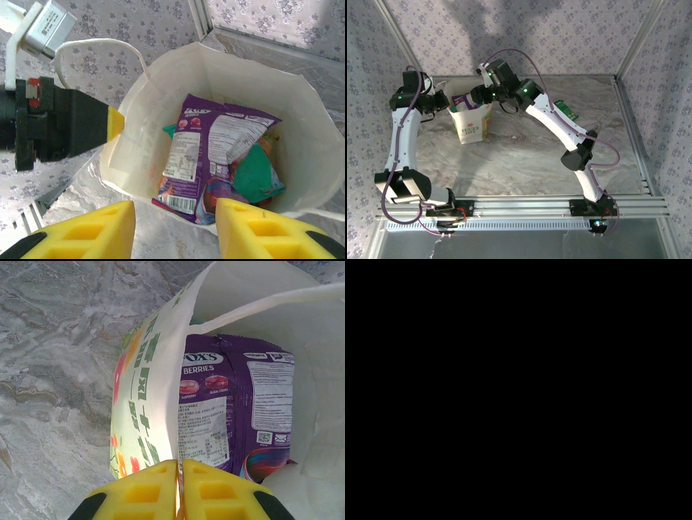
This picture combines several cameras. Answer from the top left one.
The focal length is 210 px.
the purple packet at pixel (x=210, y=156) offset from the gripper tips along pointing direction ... 0.136 metres.
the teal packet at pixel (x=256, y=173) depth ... 0.277 metres.
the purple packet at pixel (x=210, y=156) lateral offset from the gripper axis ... Right by 0.042 metres.
